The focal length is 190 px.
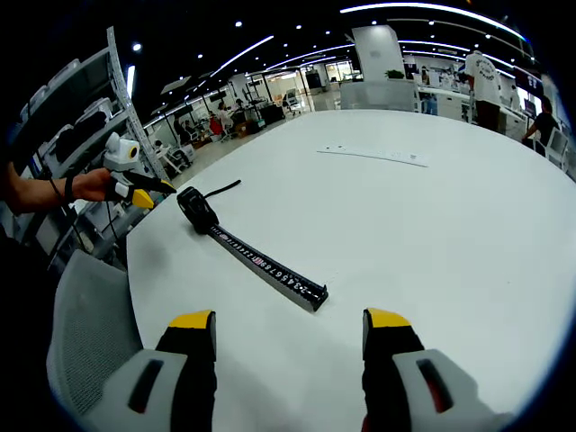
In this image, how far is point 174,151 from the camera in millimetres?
3860

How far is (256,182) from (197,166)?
3858 mm

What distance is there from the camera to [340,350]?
0.477 ft

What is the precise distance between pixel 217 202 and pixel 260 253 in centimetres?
24.2

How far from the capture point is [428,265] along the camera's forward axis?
0.177 meters

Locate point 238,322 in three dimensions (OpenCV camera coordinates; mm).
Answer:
(-61, 117, 195)

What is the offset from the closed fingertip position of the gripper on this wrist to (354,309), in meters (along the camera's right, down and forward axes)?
(0.060, 0.027, 0.049)

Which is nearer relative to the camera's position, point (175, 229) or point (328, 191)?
point (328, 191)

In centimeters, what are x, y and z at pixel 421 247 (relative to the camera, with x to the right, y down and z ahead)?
(16.4, 3.1, 19.9)

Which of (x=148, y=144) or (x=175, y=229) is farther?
(x=148, y=144)

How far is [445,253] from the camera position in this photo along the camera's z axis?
0.179 m

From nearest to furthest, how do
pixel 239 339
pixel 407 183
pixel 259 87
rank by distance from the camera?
1. pixel 239 339
2. pixel 407 183
3. pixel 259 87

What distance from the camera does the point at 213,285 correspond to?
24.5cm

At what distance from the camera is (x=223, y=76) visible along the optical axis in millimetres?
4700

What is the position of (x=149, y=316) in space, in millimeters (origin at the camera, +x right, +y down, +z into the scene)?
(-236, 156, 223)

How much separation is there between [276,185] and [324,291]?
10.91 inches

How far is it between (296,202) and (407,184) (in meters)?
0.208

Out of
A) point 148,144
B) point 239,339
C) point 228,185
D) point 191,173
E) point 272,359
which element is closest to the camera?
point 272,359

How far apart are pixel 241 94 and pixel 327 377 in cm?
660.8

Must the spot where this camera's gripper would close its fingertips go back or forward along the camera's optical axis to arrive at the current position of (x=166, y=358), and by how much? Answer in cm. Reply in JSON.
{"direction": "back", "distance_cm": 7.5}

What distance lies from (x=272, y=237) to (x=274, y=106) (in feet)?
17.445

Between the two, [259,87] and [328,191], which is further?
[259,87]

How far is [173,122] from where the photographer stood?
4.698m

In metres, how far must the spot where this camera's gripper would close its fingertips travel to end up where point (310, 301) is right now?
0.059

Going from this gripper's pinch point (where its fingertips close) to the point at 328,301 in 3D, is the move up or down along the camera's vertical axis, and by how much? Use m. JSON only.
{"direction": "down", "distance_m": 0.023}

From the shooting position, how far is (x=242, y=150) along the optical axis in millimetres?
722

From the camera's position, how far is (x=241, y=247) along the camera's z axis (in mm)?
275
